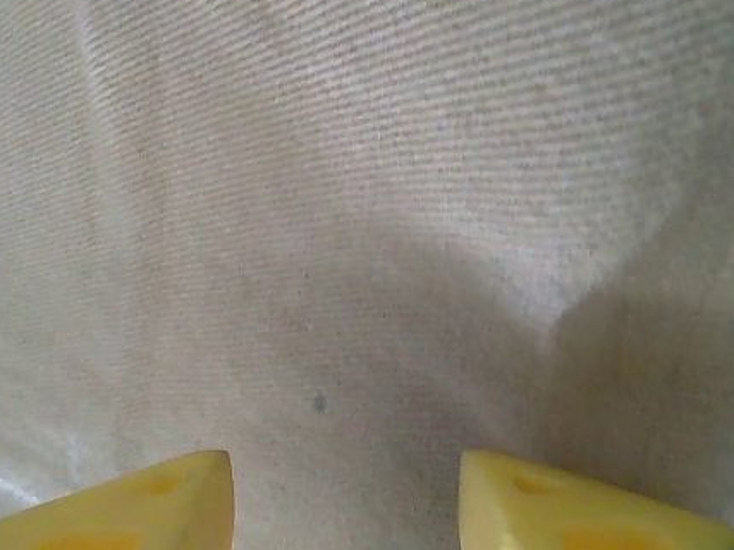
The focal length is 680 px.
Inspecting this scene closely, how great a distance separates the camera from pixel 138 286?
0.140 metres

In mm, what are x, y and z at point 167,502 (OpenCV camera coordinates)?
(-22, 25, 76)

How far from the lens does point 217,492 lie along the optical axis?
8.5 cm

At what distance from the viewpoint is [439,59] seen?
88mm

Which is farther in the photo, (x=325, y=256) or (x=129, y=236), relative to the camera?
(x=129, y=236)

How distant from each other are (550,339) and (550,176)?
24 millimetres

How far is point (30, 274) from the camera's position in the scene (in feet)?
0.524

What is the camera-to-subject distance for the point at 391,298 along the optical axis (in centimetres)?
10.8

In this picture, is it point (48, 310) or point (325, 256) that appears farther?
point (48, 310)

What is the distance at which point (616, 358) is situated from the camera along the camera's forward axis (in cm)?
9.4

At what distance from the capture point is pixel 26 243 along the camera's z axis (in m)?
0.155

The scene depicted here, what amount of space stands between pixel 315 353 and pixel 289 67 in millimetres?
48

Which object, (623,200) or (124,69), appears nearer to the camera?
(623,200)

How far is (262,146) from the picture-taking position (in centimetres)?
11.0

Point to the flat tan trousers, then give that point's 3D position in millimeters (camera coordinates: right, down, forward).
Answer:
(342, 119), at (-4, -23, 99)

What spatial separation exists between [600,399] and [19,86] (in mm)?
127

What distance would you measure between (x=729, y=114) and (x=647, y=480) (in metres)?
0.051

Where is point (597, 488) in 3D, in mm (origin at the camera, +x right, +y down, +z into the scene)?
(26, 24, 80)
